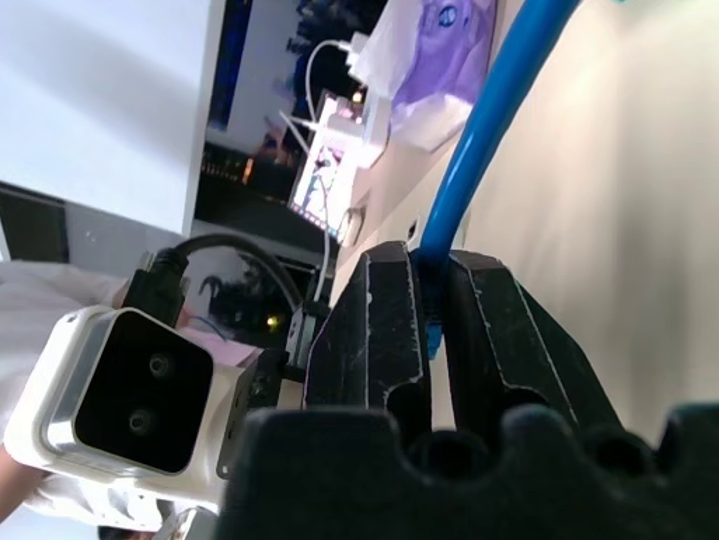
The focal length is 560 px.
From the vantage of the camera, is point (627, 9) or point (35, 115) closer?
point (627, 9)

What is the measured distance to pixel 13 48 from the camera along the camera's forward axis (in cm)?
100.7

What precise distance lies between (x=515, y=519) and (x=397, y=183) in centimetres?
60.5

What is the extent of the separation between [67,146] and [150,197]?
0.656 ft

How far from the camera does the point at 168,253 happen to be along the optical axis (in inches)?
9.11

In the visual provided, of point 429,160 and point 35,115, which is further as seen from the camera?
point 35,115

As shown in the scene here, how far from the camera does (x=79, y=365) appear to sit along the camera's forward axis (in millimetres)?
167

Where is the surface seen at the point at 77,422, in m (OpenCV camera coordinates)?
(-0.078, 0.043, 0.158)

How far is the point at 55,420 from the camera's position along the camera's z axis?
0.160m

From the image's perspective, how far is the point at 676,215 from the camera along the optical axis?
192 mm

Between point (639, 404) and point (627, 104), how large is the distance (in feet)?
0.429

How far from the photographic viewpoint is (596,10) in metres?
0.282

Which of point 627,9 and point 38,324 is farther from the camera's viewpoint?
point 38,324

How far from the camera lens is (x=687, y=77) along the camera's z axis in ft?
0.665

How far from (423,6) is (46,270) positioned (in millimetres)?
829

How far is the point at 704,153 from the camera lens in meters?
0.187

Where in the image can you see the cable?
(506,97)

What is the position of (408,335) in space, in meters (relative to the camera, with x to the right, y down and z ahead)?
(0.007, 0.009, 0.073)
